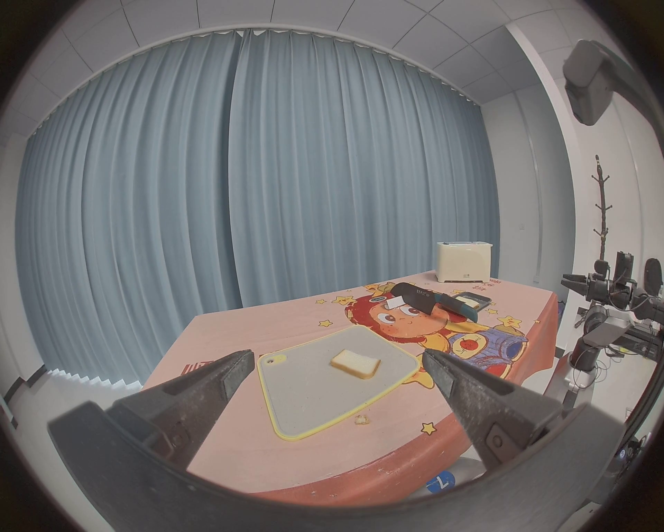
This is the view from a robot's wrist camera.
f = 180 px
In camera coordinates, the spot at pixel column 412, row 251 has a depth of 150 centimetres.
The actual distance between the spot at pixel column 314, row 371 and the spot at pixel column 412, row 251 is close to 145 centimetres.
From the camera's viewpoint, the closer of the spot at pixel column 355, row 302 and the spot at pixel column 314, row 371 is the spot at pixel column 314, row 371.
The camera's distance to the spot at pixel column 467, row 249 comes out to 63 centimetres.
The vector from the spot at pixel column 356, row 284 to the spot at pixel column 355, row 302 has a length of 73 centimetres.
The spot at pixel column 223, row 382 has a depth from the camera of 7 centimetres.
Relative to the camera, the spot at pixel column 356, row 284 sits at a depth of 132 centimetres.
